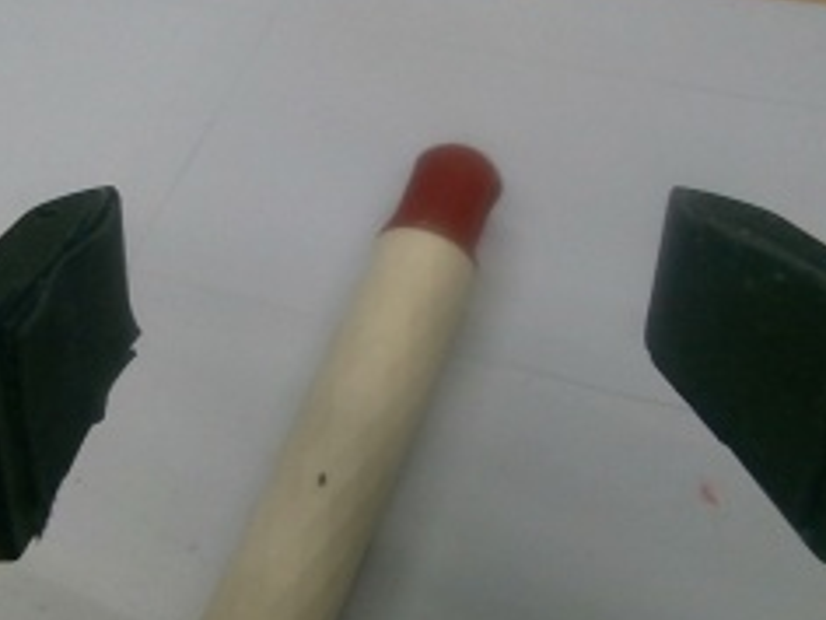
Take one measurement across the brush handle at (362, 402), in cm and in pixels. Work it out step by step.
True size ≈ 2.2 cm
Edges: (312, 379), (417, 428)
Apparent size = √((417 − 312)² + (428 − 379)²) = 116 px
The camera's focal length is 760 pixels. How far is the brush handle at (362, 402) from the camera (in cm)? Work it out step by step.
Depth = focal length × true size ÷ apparent size = 760 × 2.2 ÷ 116 = 14.4 cm
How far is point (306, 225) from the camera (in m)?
0.195
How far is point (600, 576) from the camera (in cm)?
14.0
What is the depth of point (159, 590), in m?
0.142
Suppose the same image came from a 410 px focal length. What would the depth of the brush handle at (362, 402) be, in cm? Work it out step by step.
Depth = focal length × true size ÷ apparent size = 410 × 2.2 ÷ 116 = 7.8 cm
